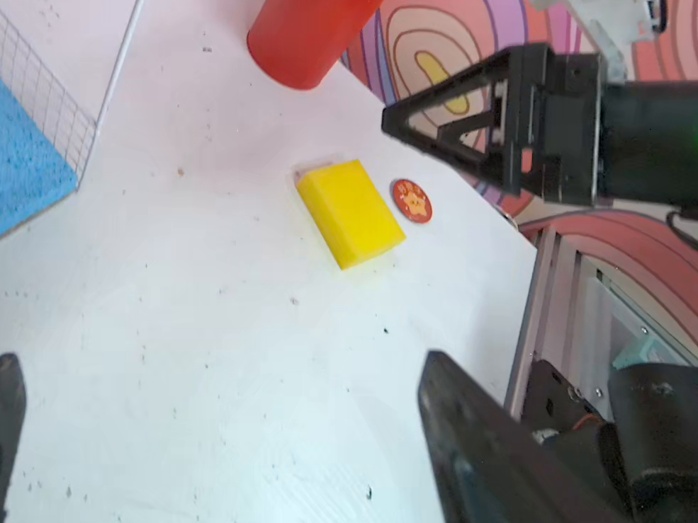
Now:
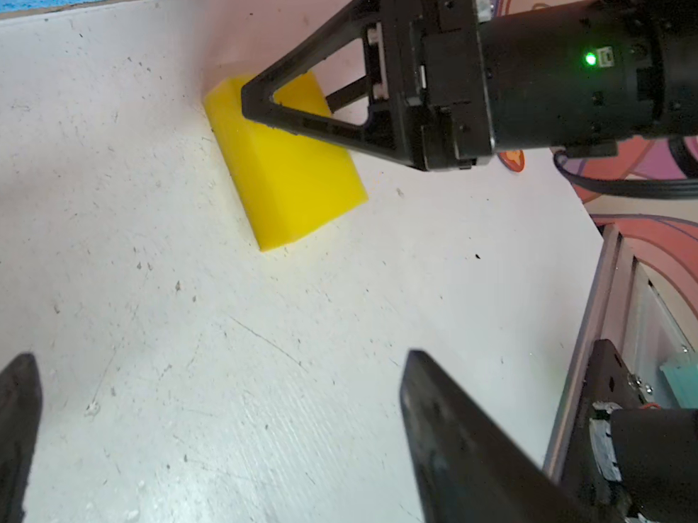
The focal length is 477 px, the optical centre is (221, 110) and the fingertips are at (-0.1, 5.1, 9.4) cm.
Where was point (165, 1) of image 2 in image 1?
[36, 222]
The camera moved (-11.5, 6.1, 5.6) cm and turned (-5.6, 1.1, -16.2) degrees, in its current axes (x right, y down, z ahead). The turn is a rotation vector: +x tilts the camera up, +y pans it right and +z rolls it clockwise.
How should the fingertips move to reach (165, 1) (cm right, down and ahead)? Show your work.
In image 1: (36, 222)
Lens distortion: small
Corrected for the turn = (36, 222) rotated by (5.6, -1.1, 16.2) degrees = (11, 118)
Disparity in x = 11 - 165 = -154 px
Pixels from centre = 11 - 221 = -210 px
Depth = (focal length * move right - pixels from centre * move ahead) / disparity = (477 * (-11.5) - (-210) * 5.6) / (-154) = (-5485.5 - (-1176)) / (-154) = -4309.5 / (-154) = 28.0 cm
Right of the camera: about -3.3 cm
Down from the camera: about -6.0 cm
Offset = (right, down, depth) - fingertips = (-3.3, -6.0, 28.0) - (-0.1, 5.1, 9.4) = (-3.2, -11.1, 18.6) cm
Between the fingers? no
